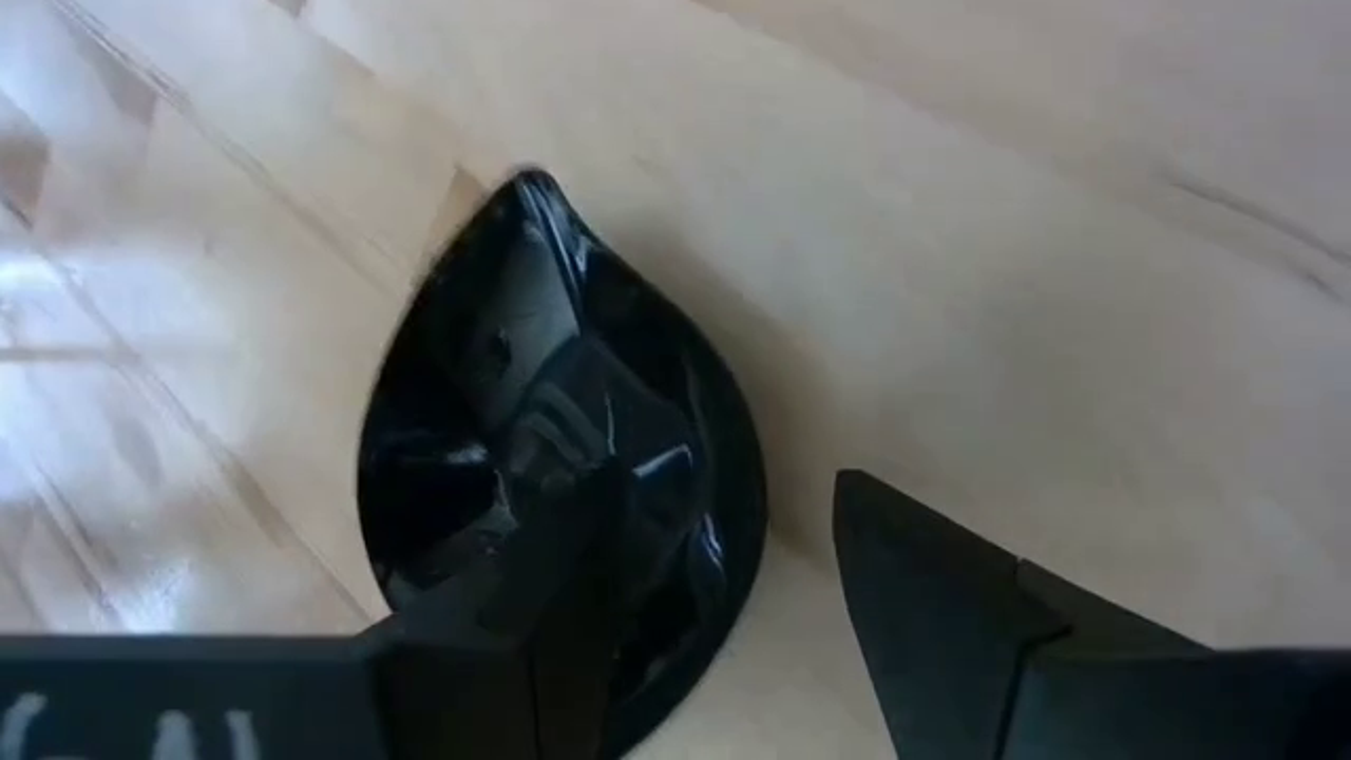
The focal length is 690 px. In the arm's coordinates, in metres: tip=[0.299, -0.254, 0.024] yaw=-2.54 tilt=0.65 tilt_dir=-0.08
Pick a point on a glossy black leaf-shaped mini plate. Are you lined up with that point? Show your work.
Glossy black leaf-shaped mini plate: pixel (554, 457)
Where the gripper would land if it went straight down: (779, 496)
Offset right in the picture ≈ -0.043 m
Offset up in the picture ≈ 0.006 m
Picture right, in the arm's axes = (cos(yaw), sin(yaw)) = (cos(-2.54), sin(-2.54)) = (-0.824, -0.566)
Picture up, in the arm's axes = (-sin(yaw), cos(yaw)) = (0.566, -0.824)
Move = offset right × picture right + offset up × picture up = -0.043 × (-0.824, -0.566) + 0.006 × (0.566, -0.824) = (0.039, 0.019) m
New position = tip + move = (0.299, -0.254) + (0.039, 0.019) = (0.338, -0.235) m
Distance to move = √(0.039² + 0.019²) = 0.043 m
Lined up (within 0.02 m)? 0.043 ≥ 0.02, so no
